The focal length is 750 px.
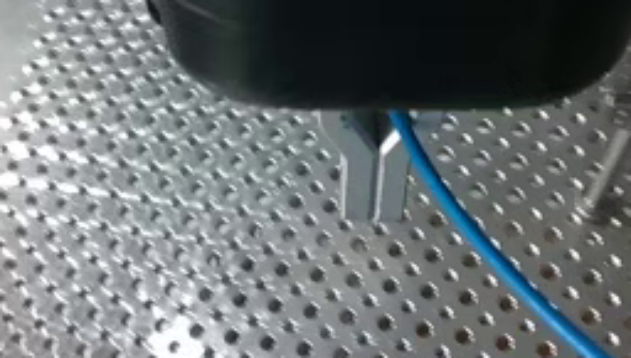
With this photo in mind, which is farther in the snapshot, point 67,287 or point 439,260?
point 67,287

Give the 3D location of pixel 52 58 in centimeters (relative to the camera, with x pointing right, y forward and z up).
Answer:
(-17.3, 49.3, 8.0)

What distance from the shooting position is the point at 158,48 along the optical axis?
483mm

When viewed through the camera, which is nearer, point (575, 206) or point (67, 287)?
point (575, 206)

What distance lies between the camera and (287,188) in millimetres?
430

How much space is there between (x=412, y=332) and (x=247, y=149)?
0.14m

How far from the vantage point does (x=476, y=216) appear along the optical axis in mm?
405

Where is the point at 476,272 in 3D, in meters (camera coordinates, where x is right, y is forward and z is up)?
(0.084, 0.392, -0.049)

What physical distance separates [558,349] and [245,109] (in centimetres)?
22.2

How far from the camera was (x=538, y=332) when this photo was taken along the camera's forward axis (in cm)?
37.6

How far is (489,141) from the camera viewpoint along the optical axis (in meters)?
0.42

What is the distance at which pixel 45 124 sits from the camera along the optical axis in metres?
0.47

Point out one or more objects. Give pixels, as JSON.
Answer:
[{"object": "blue cable", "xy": [526, 295]}]

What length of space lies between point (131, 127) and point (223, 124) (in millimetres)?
57

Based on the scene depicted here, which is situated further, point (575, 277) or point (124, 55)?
point (124, 55)

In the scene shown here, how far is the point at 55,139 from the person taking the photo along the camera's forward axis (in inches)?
18.36

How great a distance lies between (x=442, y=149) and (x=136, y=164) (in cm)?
18.2

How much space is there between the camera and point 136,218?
0.44 m
